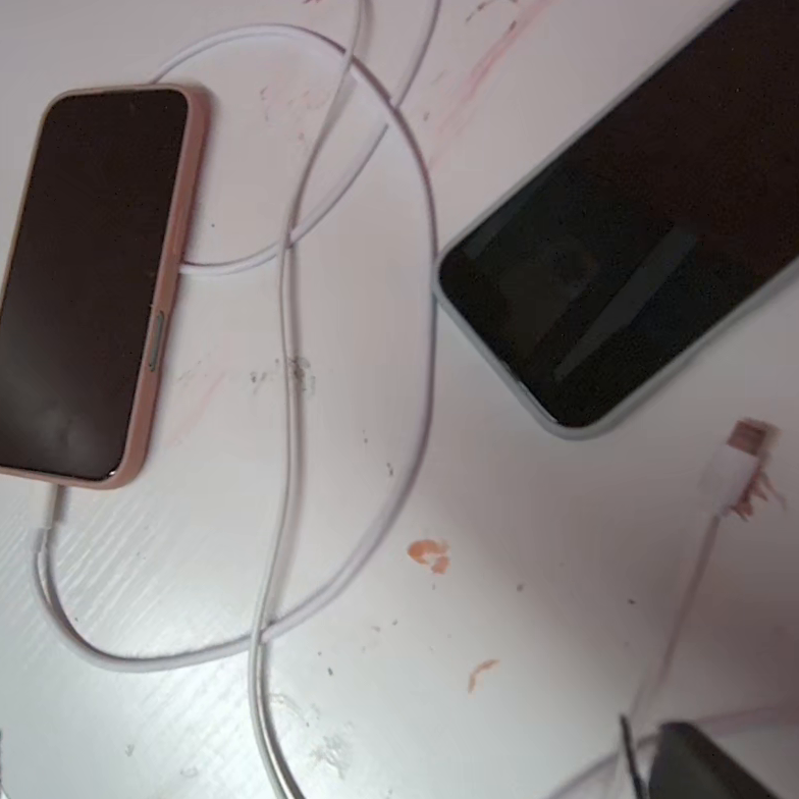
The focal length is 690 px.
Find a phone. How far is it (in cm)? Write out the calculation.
Position in the image: (745, 153)
Edges: (623, 95), (782, 282)
Size in the image = √((782 − 623)² + (282 − 95)²) = 245 px
Actual size ≈ 7.3 cm
Distance from the camera = focal length × actual size / size in the image = 690 × 7.3 / 245 = 20.6 cm
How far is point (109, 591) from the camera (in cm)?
24.4
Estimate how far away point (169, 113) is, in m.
0.269
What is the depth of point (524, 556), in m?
0.207
